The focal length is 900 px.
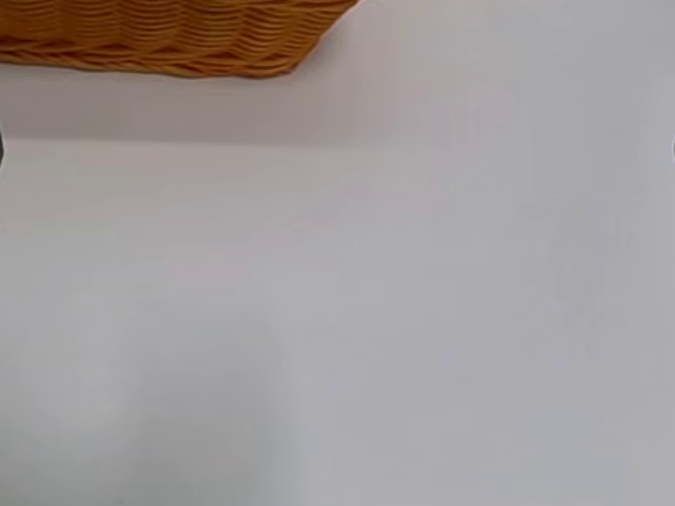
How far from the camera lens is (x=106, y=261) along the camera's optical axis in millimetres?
340

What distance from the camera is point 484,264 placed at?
376mm

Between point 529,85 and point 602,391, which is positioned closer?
point 602,391

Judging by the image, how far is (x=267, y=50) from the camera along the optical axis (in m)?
0.384

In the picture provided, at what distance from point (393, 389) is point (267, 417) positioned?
1.91 inches

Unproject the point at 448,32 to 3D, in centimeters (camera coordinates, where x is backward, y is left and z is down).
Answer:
(-45.6, -5.6, -11.3)

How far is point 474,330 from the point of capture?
1.168 ft

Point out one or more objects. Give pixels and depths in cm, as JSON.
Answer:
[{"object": "table", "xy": [279, 323], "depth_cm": 34.1}]

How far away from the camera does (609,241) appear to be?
0.397 meters

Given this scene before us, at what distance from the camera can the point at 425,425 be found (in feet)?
1.080

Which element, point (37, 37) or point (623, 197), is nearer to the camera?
point (37, 37)

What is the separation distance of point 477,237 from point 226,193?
0.352 feet

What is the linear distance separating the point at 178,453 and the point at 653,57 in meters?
0.325

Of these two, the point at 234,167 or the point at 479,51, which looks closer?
the point at 234,167

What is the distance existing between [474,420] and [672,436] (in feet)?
0.247

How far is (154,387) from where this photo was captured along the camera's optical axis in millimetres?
316

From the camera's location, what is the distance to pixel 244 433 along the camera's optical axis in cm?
31.2

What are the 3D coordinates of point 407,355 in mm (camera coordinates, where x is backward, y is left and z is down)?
(-344, -25, 38)
